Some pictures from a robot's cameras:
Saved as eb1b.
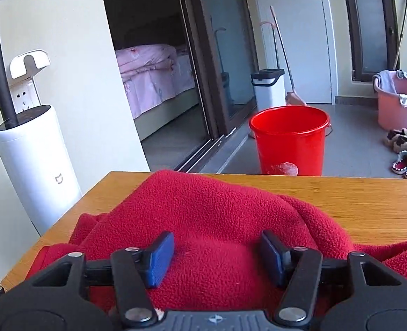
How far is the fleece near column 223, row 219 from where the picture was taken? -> approximately 6.3 inches
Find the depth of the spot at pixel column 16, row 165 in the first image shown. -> approximately 12.7 inches
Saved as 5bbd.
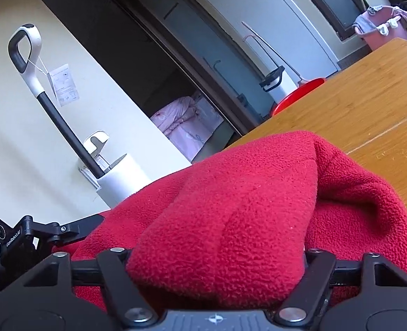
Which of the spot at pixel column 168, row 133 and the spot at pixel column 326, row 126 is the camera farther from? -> the spot at pixel column 168, row 133
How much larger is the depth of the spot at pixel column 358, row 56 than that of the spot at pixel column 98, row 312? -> approximately 74.5 inches
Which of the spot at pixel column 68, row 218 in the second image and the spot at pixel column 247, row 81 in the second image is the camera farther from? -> the spot at pixel column 247, row 81 in the second image
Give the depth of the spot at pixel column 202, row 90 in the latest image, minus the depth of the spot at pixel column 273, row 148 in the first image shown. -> 31.1 inches
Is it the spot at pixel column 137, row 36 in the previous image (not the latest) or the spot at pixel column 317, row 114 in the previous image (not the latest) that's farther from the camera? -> the spot at pixel column 137, row 36 in the previous image (not the latest)
